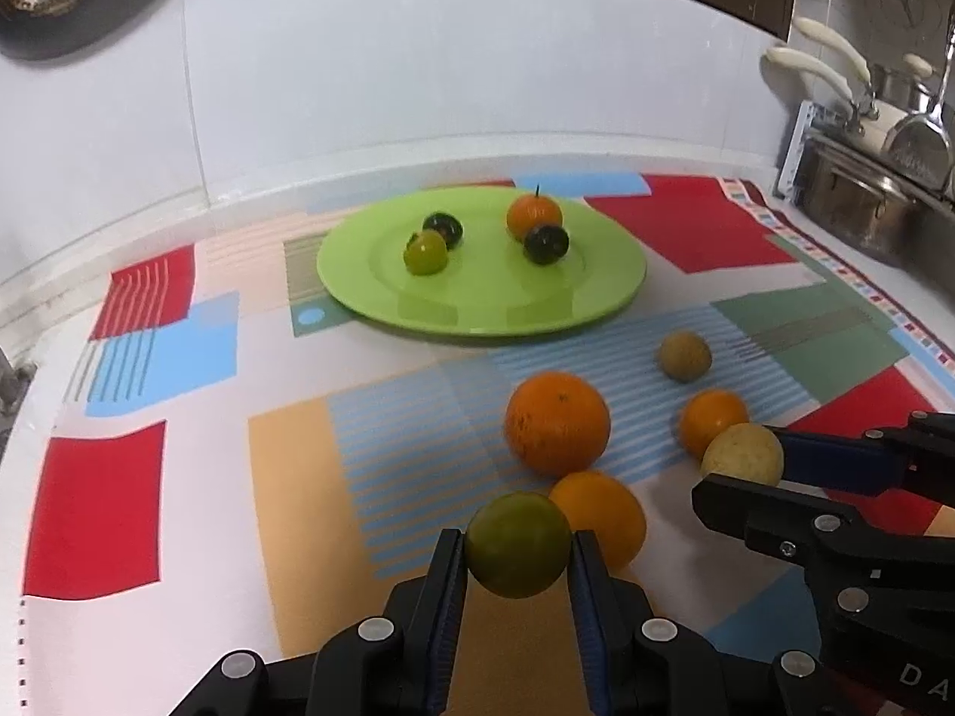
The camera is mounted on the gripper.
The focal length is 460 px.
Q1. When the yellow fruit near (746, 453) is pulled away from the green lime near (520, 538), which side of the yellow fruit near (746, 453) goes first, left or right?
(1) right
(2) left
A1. (1)

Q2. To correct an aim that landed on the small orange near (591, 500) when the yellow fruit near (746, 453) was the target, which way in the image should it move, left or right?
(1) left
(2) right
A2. (2)

